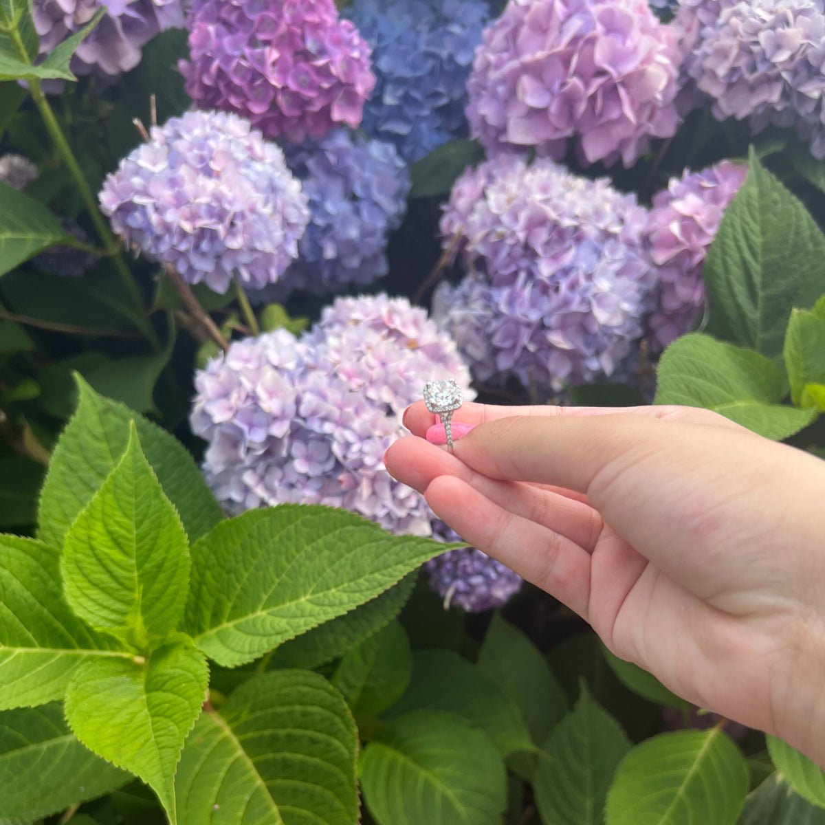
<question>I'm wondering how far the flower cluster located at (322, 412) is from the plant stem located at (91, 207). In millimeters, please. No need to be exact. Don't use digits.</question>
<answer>One hundred eighty-three millimetres</answer>
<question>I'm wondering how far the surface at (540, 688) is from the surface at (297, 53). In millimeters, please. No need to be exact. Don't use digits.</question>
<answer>Four hundred one millimetres</answer>
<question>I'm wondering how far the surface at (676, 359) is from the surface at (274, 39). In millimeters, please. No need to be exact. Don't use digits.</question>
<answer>Two hundred seventy-one millimetres</answer>
